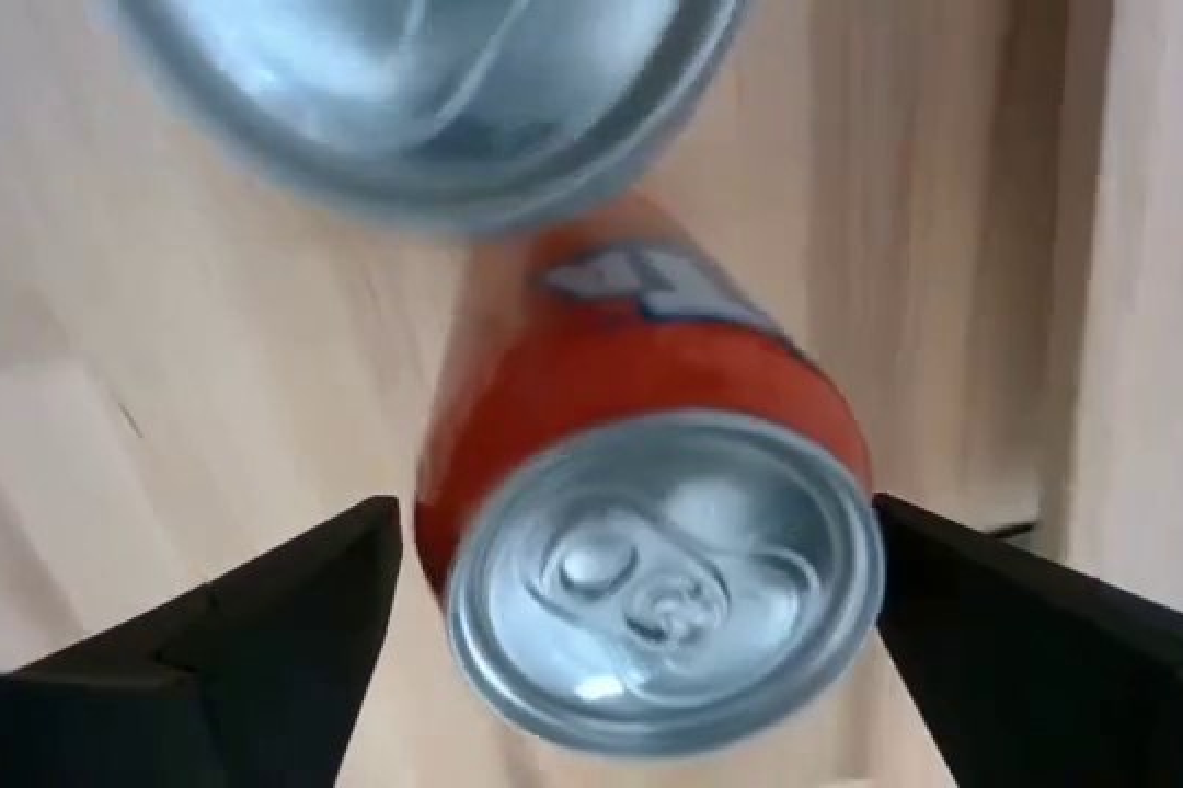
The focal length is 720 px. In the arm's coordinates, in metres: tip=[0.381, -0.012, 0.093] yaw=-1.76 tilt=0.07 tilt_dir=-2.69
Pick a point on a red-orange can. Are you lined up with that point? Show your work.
Red-orange can: pixel (649, 537)
Going straight down, the gripper lands at: (639, 520)
Offset right in the picture: about -0.002 m
Offset up in the picture: about 0.013 m, ignoring height (the point only appears below the landing spot because of the viewpoint)
Picture right, in the arm's axes = (cos(yaw), sin(yaw)) = (cos(-1.76), sin(-1.76)) = (-0.188, -0.982)
Picture up, in the arm's axes = (-sin(yaw), cos(yaw)) = (0.982, -0.188)
Move = offset right * picture right + offset up * picture up = -0.002 * (-0.188, -0.982) + 0.013 * (0.982, -0.188) = (0.013, 0.000) m
New position = tip + move = (0.381, -0.012) + (0.013, 0.000) = (0.394, -0.012) m
Length of the move = sqrt(0.013^2 + 0.000^2) = 0.013 m
Lined up (within 0.02 m)? 0.013 < 0.02, so yes
